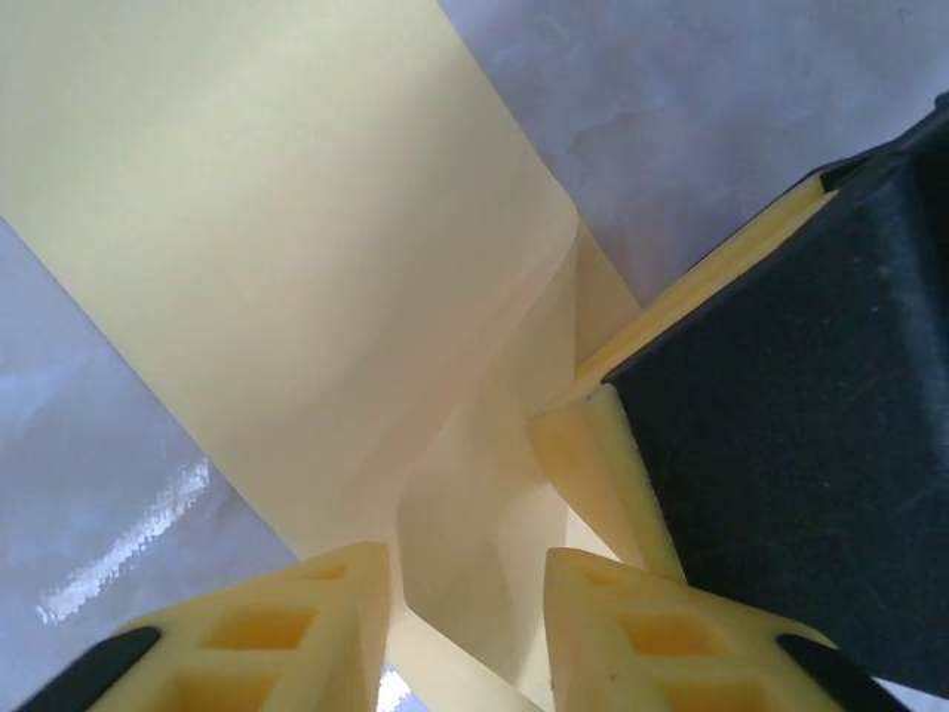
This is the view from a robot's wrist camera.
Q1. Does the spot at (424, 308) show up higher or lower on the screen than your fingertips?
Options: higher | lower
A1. higher

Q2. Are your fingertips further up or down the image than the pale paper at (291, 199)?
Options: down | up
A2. down

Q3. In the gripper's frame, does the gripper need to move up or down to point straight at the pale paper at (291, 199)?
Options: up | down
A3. up

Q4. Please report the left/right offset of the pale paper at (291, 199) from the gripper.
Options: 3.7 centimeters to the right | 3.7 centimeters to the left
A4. 3.7 centimeters to the left

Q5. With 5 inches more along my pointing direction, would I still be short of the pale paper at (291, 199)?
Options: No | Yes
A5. No

